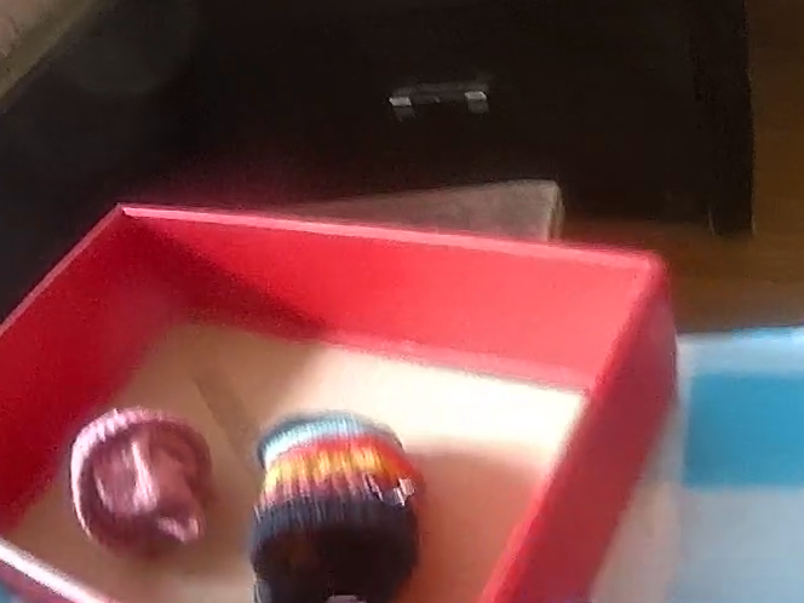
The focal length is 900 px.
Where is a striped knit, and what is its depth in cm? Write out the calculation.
Location: (336, 510)
Endpoints: (251, 524), (418, 524)
Span in pixels = 418 - 251 = 167 px
Actual span ≈ 5.5 cm
Distance from the camera = focal length · actual span / span in pixels = 900 · 5.5 / 167 = 29.6 cm
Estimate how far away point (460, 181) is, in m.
0.83
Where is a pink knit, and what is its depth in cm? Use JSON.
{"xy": [142, 481], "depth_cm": 32.8}
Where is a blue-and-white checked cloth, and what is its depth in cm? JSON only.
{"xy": [791, 540], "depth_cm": 29.0}
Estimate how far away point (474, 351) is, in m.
0.38
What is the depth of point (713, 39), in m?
0.64
